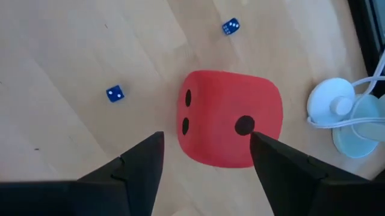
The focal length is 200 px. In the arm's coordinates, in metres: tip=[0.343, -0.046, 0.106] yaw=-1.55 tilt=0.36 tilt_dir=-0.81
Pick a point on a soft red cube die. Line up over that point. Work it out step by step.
Soft red cube die: pixel (229, 117)
Spot straight below the gripper: (176, 114)
Gap right in the image ≈ 0.031 m
Gap up in the image ≈ 0.004 m
Image right, in the arm's axes = (cos(yaw), sin(yaw)) = (cos(-1.55), sin(-1.55)) = (0.021, -1.000)
Image up, in the arm's axes = (-sin(yaw), cos(yaw)) = (1.000, 0.021)
Move = gap right × image right + gap up × image up = 0.031 × (0.021, -1.000) + 0.004 × (1.000, 0.021) = (0.005, -0.031) m
Target = tip + move = (0.343, -0.046) + (0.005, -0.031) = (0.348, -0.077) m
Length of the move = √(0.005² + (-0.031)²) = 0.031 m
Lined up to begin with (within 0.02 m)? 0.031 ≥ 0.02, so no
